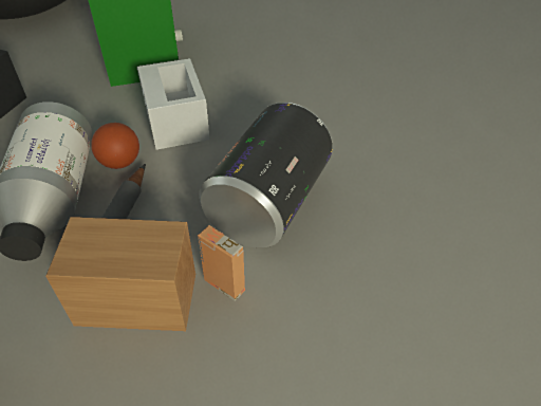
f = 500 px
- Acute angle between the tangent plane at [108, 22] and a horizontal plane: 90°
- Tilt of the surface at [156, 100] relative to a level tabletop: 0°
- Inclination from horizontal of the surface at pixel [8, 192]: 38°
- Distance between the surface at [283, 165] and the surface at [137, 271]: 13.4 cm
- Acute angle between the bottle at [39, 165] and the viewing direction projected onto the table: 6°
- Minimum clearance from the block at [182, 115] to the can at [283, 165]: 5.4 cm
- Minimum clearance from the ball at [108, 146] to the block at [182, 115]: 1.5 cm
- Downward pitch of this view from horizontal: 47°
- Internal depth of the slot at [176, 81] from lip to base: 3.2 cm
